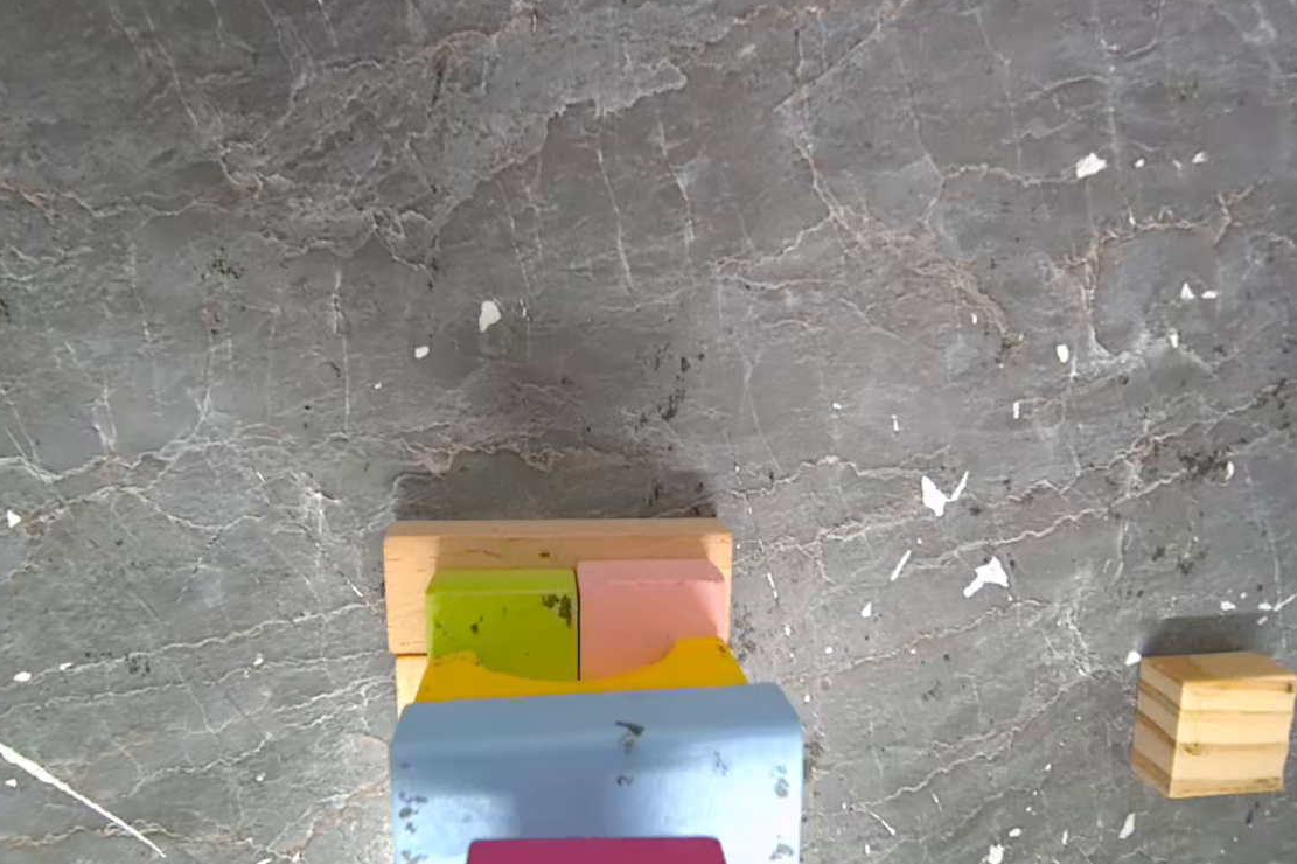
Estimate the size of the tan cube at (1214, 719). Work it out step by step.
True size ≈ 3.2 cm
Edge pixels: (1214, 654), (1214, 794)
Size in pixels = 794 - 654 = 140 px
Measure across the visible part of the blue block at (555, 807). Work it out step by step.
True size ≈ 5.9 cm
Edge pixels: (395, 818), (801, 792)
Size in pixels = sqrt((801 - 395)^2 + (818 - 792)^2) = 407 px
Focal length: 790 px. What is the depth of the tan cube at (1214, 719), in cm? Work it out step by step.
Distance from the camera = focal length * true size / size in pixels = 790 * 3.2 / 140 = 18.1 cm
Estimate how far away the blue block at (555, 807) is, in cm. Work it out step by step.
Distance from the camera = focal length * true size / size in pixels = 790 * 5.9 / 407 = 11.5 cm
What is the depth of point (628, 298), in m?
0.173
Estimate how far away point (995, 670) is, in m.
0.198
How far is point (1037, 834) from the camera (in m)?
0.208
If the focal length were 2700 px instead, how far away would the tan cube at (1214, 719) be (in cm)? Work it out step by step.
Distance from the camera = focal length * true size / size in pixels = 2700 * 3.2 / 140 = 61.7 cm
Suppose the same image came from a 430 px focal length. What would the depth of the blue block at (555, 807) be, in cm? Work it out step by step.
Distance from the camera = focal length * true size / size in pixels = 430 * 5.9 / 407 = 6.2 cm
